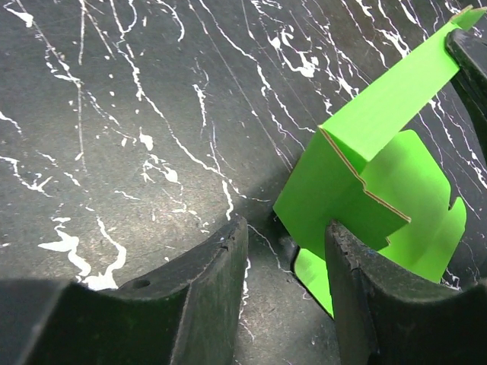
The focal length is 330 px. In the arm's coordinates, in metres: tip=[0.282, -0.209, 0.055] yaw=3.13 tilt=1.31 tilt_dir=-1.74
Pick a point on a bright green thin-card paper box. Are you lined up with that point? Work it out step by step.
Bright green thin-card paper box: at (357, 171)
Spot straight below the gripper: (248, 242)
Gap right in the image ≈ 0.009 m
Gap up in the image ≈ 0.012 m
Image right, in the arm's axes = (cos(yaw), sin(yaw)) = (cos(3.13), sin(3.13)) = (-1.000, 0.012)
Image up, in the arm's axes = (-sin(yaw), cos(yaw)) = (-0.012, -1.000)
Move = gap right * image right + gap up * image up = 0.009 * (-1.000, 0.012) + 0.012 * (-0.012, -1.000) = (-0.009, -0.012) m
New position = tip + move = (0.282, -0.209) + (-0.009, -0.012) = (0.273, -0.221) m
Distance to move = sqrt((-0.009)^2 + (-0.012)^2) = 0.015 m
Lined up (within 0.02 m)? 0.015 < 0.02, so yes
